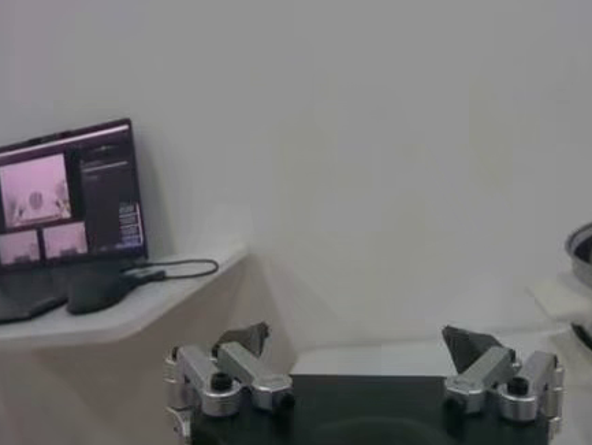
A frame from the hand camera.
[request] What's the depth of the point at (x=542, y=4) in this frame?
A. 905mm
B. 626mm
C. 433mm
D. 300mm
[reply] B.
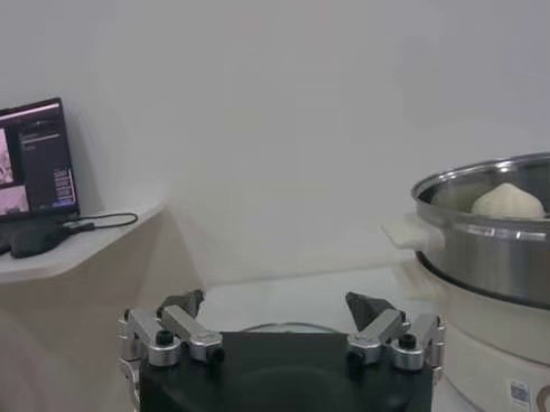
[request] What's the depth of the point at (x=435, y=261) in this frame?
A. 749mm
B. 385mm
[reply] B.
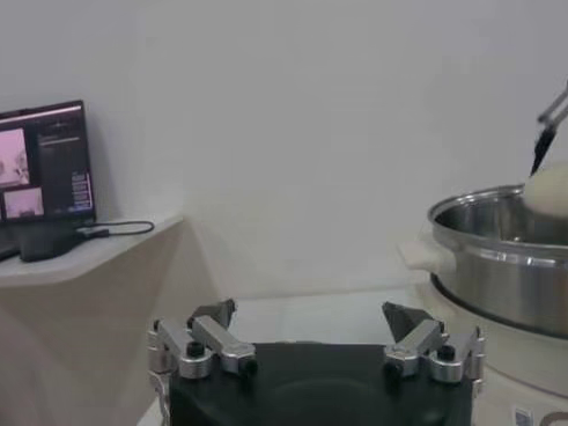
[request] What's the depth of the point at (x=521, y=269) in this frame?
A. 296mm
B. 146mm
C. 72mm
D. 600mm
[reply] A.
